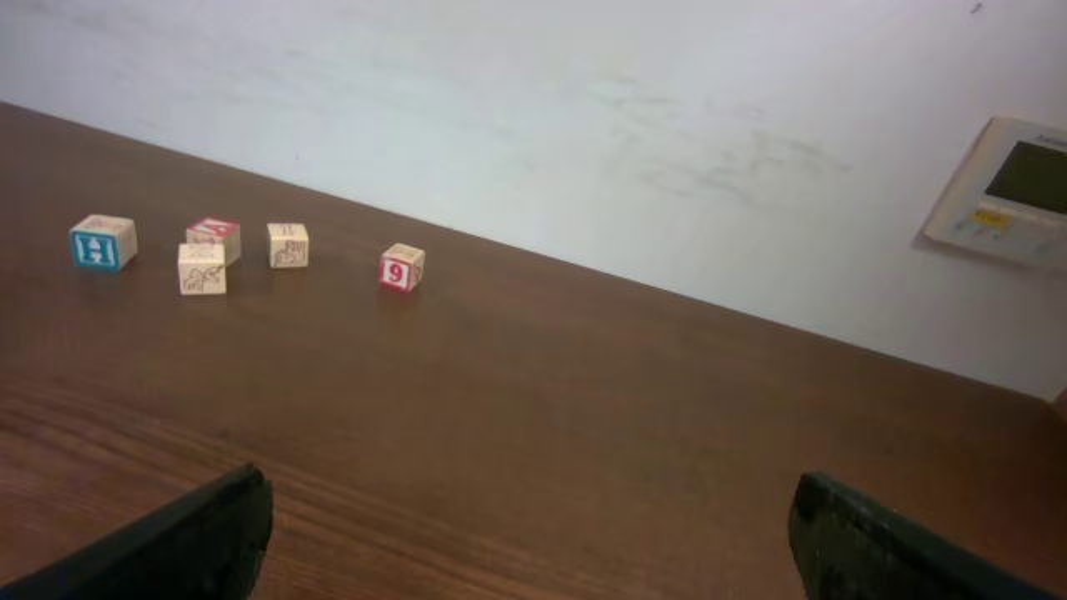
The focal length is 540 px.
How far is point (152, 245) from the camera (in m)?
0.458
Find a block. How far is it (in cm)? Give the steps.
Pixel: (105, 234)
Edges: (104, 215), (104, 269)
Apparent size = 269 - 215 = 54 px
Real size ≈ 4.1 cm
Distance from the camera = focal length × real size / apparent size = 540 × 4.1 / 54 = 41.0 cm
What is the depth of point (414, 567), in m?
0.264
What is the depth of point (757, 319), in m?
0.626
